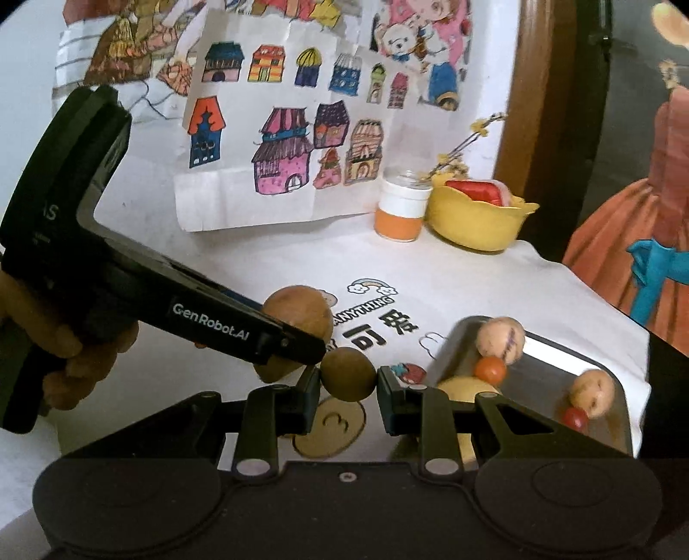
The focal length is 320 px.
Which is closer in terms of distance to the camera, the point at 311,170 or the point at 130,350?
the point at 130,350

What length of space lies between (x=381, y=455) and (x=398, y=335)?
0.135 meters

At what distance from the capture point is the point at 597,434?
20.1 centimetres

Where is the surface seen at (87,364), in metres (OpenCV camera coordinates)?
(-0.130, 0.033, 0.119)

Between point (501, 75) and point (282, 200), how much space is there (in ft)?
1.784

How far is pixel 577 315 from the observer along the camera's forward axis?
38.8 cm

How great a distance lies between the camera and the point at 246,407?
0.264 ft

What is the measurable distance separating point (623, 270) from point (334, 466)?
883mm

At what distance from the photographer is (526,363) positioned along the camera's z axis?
0.932 ft

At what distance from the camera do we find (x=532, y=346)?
296 millimetres

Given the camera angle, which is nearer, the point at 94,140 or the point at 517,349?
the point at 94,140

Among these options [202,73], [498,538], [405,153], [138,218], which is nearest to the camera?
[498,538]

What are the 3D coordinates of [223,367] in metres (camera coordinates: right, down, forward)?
(-0.098, 0.055, 0.237)

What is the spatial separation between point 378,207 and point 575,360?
361 mm

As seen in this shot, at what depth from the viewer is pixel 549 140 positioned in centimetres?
54.9

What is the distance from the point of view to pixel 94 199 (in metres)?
0.107

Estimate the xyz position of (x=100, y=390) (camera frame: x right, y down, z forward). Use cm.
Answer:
(-19.1, 7.2, 18.7)

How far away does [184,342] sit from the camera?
252 millimetres

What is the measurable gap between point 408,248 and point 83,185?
448mm

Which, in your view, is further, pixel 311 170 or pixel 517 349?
pixel 311 170

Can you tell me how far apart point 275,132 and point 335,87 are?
3.95 inches

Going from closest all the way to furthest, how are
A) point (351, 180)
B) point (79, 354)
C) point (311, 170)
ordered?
point (79, 354)
point (311, 170)
point (351, 180)

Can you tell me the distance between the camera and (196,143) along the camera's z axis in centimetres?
29.3
